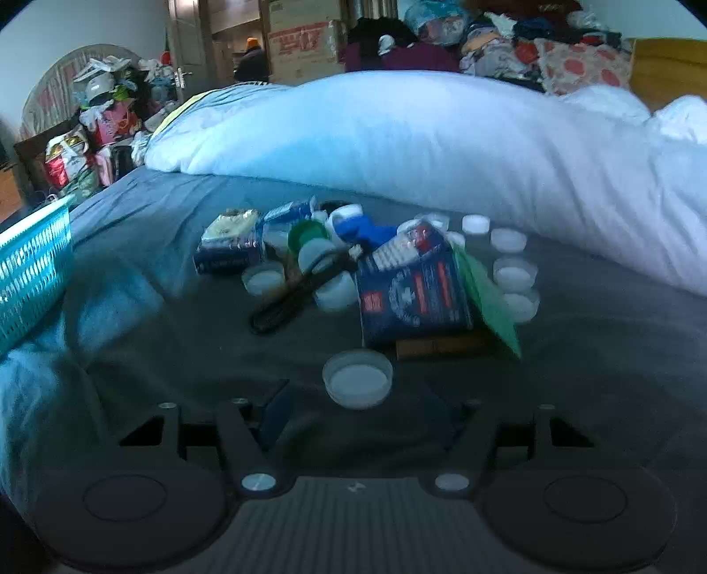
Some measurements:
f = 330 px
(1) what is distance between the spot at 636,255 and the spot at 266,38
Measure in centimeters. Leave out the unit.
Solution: 203.0
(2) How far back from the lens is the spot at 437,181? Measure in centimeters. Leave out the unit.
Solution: 37.4
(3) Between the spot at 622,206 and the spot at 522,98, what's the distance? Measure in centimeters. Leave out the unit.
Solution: 19.9
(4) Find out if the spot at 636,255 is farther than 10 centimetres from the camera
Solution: yes
